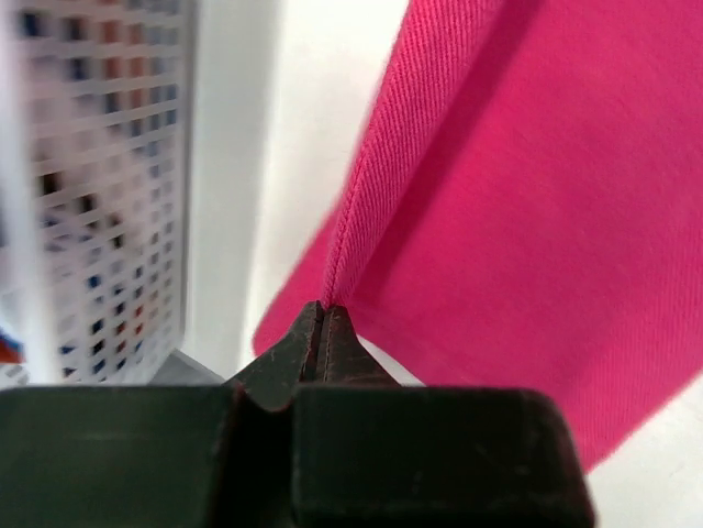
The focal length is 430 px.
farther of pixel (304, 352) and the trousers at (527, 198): the trousers at (527, 198)
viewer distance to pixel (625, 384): 15.8 centimeters
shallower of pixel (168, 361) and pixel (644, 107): pixel (644, 107)
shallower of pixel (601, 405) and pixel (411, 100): pixel (411, 100)
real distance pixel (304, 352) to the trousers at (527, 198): 9.1 centimeters
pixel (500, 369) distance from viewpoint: 16.6 centimeters
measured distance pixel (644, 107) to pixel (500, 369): 9.9 centimeters
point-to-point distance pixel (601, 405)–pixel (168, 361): 23.9 centimeters
